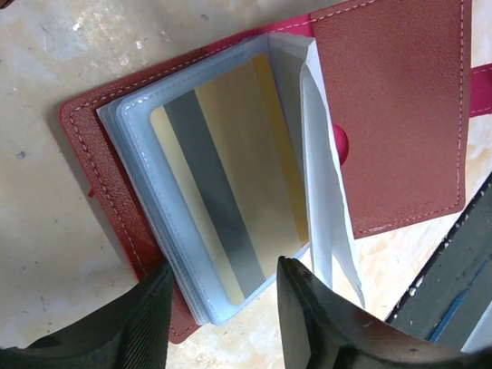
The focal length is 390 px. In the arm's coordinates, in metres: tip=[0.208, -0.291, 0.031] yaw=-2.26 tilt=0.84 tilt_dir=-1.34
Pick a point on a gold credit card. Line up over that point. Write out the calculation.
Gold credit card: pixel (238, 181)
Spot straight below the gripper: (222, 264)
Gap right in the picture ≈ 0.006 m
Gap up in the picture ≈ 0.032 m
Picture right, in the arm's axes = (cos(yaw), sin(yaw)) = (cos(-2.26), sin(-2.26)) = (-0.636, -0.772)
Picture up, in the arm's axes = (-sin(yaw), cos(yaw)) = (0.772, -0.636)
Move = gap right × picture right + gap up × picture up = 0.006 × (-0.636, -0.772) + 0.032 × (0.772, -0.636) = (0.021, -0.025) m
New position = tip + move = (0.208, -0.291) + (0.021, -0.025) = (0.229, -0.316) m
Distance to move = √(0.021² + (-0.025)²) = 0.033 m
Lined up before moving (within 0.02 m)? 0.033 ≥ 0.02, so no
